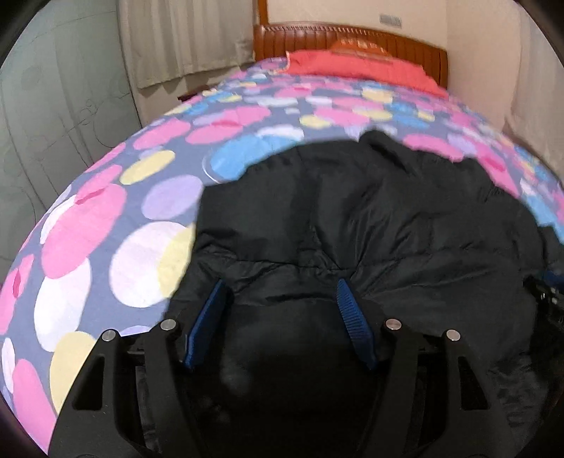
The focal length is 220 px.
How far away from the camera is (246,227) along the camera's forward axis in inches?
5.47

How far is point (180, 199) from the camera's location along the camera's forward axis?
0.731ft

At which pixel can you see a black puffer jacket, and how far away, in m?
(387, 211), 0.143 m

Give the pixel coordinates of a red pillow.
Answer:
[352,63]

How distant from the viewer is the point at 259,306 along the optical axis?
0.12 m

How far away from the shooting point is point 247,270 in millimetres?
130

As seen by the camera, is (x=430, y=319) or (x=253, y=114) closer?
(x=430, y=319)

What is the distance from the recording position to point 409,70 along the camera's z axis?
832 millimetres

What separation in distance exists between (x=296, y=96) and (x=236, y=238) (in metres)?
0.57

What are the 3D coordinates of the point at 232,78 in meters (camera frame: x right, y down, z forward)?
(-0.256, -0.767, 0.902)

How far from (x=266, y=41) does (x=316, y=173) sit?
1614mm

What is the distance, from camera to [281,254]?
0.13m

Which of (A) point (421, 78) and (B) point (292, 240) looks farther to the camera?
(A) point (421, 78)

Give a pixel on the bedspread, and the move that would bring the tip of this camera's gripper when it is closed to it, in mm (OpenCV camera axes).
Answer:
[105, 229], offset (-207, -34, 63)

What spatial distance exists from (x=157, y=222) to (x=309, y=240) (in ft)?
0.52

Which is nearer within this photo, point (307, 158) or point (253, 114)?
point (307, 158)

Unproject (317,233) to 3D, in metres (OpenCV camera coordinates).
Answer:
(0.023, 0.003, 0.143)

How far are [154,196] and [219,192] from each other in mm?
129

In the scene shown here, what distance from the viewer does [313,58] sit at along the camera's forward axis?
3.171 feet

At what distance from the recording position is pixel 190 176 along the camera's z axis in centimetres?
25.5
